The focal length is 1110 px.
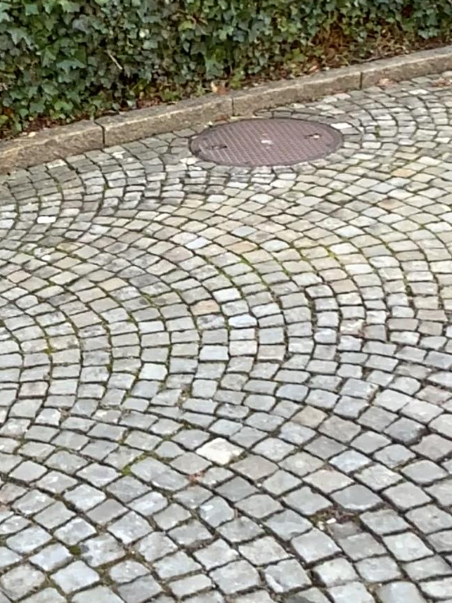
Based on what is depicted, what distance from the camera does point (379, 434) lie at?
3.16 metres

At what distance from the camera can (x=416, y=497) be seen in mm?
2892

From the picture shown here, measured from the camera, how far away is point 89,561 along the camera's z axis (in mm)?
2711

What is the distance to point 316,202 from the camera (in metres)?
4.73

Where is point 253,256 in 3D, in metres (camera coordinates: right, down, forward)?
(0.10, -0.18, 4.28)

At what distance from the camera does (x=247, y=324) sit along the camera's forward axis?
379 cm

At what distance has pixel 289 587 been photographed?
259 cm

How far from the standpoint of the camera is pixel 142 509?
2.90 metres

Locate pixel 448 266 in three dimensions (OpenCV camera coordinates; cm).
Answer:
(80, -13, 411)

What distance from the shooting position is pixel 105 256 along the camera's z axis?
14.3ft

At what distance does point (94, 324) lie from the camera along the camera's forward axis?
3.84m
